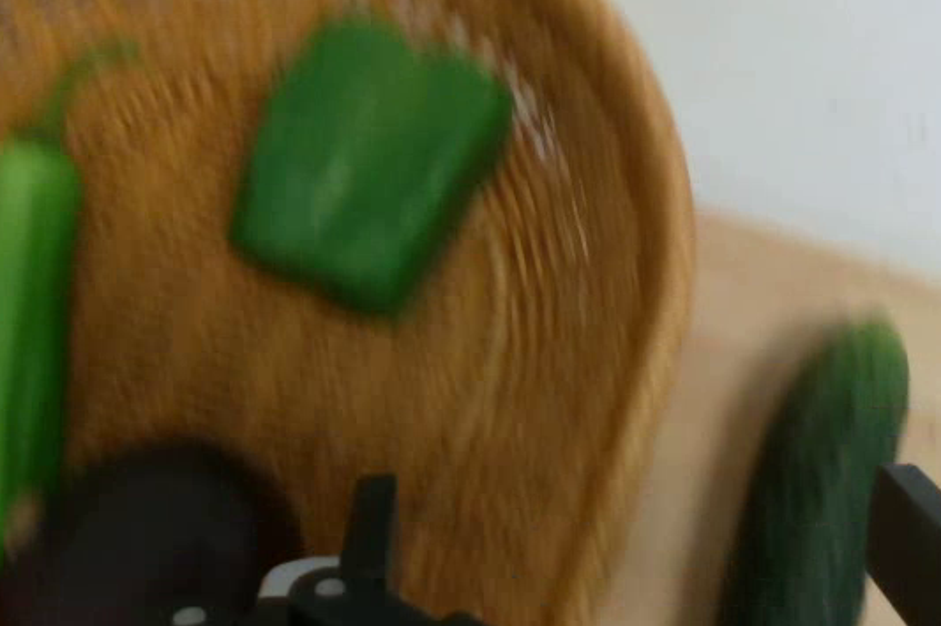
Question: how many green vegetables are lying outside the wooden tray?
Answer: there's just one outside it.

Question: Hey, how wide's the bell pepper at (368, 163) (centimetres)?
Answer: Approximately 6.3 cm

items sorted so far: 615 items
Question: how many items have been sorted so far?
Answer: 615 items have been sorted so far.

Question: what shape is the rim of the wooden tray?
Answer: the rim is curved and rounded.

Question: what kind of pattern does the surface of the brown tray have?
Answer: wood grain lines

